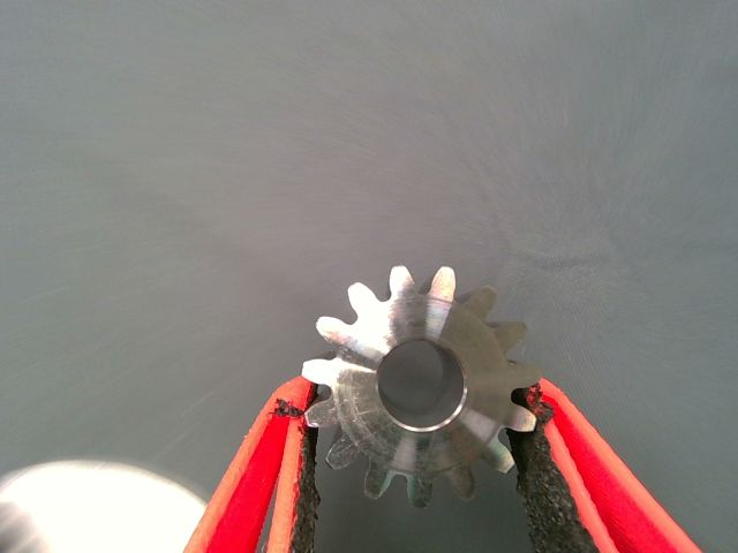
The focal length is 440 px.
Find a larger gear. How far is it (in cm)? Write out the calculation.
Position in the image: (444, 448)
Opposite edges: (417, 505), (422, 294)
Apparent span = sqrt((422 - 417)**2 + (505 - 294)**2) = 211 px
Real span ~ 3.7 cm
Distance from the camera = focal length * real span / apparent span = 440 * 3.7 / 211 = 7.7 cm
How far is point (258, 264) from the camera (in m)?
0.15
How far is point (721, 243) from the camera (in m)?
0.16
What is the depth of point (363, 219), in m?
0.15
